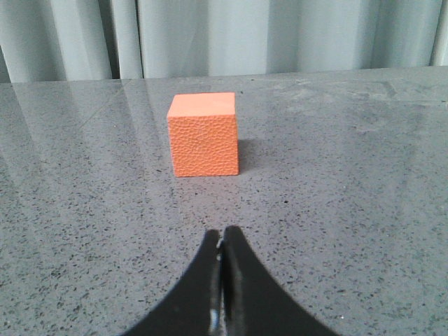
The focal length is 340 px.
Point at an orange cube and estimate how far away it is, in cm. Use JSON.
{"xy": [203, 132], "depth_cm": 29.7}
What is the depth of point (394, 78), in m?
0.572
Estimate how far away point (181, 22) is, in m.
0.615
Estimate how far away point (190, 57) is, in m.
0.646
